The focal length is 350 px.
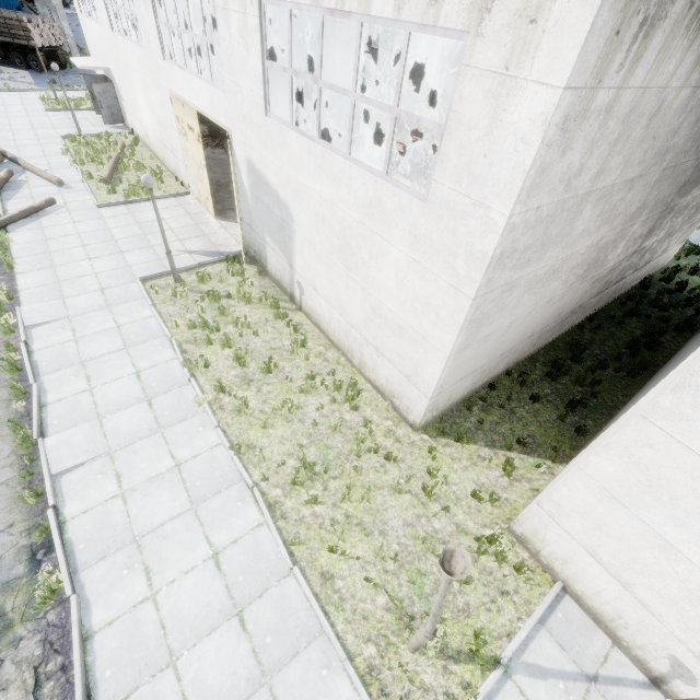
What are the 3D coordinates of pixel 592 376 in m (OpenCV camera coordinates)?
(7.18, 0.79, 10.37)

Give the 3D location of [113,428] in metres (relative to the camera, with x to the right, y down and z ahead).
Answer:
(-5.19, 1.71, 7.66)

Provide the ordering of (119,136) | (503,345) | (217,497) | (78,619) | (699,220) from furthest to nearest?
(119,136) → (699,220) → (503,345) → (217,497) → (78,619)

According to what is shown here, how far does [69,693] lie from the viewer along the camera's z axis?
482 cm

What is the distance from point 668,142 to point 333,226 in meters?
6.60

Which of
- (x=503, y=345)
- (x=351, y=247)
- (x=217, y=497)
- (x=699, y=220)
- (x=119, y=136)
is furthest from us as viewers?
(x=119, y=136)

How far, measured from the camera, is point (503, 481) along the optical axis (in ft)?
25.3

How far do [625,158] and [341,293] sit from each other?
5.87 metres

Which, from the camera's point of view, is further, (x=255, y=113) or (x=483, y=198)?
(x=255, y=113)

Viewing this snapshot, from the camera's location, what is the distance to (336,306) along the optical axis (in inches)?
363

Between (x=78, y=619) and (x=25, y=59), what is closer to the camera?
(x=78, y=619)

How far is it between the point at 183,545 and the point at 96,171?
18.7m

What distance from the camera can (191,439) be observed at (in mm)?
7668

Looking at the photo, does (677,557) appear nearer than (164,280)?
Yes

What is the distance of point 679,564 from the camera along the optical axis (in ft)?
14.8

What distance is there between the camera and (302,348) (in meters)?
9.98

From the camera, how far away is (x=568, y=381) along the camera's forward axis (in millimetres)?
10133

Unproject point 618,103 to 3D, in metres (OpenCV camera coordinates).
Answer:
(3.49, -3.20, 4.55)

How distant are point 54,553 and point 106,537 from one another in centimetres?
77

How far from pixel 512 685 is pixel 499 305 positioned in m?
6.05

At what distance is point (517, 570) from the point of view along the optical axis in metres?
6.38

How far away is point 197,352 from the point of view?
9.46 m

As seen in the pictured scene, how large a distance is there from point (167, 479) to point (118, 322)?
17.8ft
